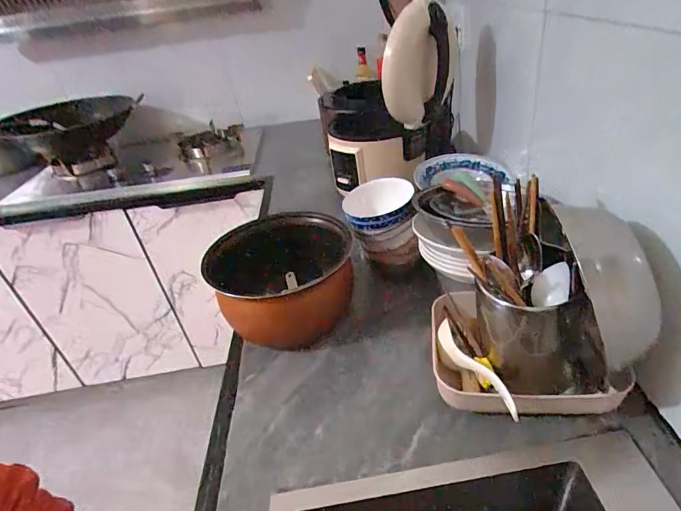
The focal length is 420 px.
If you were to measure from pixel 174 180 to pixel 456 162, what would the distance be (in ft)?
2.64

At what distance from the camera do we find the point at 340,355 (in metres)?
0.63

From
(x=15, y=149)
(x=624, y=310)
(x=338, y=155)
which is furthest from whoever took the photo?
(x=15, y=149)

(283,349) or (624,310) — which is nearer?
(624,310)

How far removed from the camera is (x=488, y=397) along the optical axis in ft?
1.54

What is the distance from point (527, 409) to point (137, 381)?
1.53 m

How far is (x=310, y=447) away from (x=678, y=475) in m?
0.42

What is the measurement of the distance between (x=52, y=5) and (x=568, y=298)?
1308mm

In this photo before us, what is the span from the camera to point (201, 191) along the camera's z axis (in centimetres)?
123.0

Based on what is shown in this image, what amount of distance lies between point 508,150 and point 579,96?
19.5cm

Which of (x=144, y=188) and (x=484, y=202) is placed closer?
(x=484, y=202)

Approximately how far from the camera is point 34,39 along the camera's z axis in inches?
48.10

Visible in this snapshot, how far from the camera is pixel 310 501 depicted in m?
0.48

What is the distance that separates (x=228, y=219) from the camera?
1269 millimetres

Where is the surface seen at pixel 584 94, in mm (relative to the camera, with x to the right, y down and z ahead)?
(439, -290, 712)

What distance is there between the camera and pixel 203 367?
1639 mm

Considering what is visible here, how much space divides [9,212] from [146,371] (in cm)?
69.5

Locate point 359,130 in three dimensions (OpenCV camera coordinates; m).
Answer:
(0.049, -0.301, 1.003)

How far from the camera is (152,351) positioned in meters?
1.57

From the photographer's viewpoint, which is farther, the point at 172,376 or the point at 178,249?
the point at 172,376

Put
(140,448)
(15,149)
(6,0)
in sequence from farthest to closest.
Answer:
(140,448)
(15,149)
(6,0)

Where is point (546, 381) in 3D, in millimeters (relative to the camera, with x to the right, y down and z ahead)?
(251, 154, 486)

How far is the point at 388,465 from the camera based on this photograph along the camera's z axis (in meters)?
0.49
